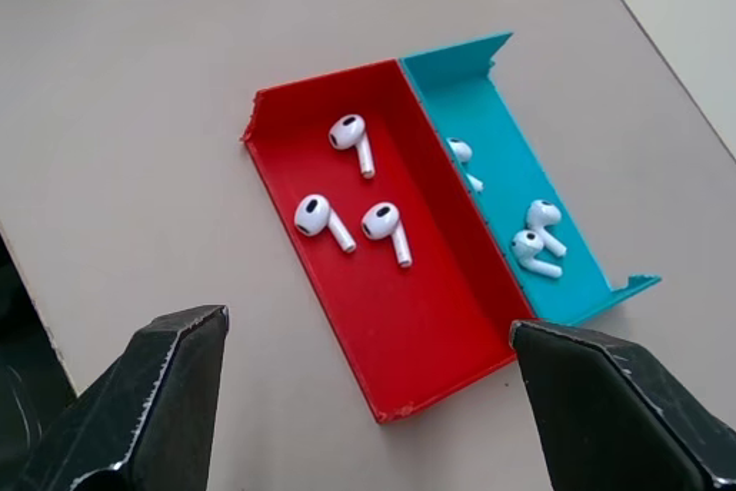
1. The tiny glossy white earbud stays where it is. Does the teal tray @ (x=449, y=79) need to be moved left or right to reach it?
Left.
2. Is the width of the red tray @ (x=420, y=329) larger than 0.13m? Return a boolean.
False
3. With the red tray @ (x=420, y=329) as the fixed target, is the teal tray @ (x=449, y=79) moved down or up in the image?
Down.
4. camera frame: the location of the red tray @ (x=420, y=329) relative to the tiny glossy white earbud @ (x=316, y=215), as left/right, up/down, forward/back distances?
0.047m right / 0.051m down / 0.010m forward.
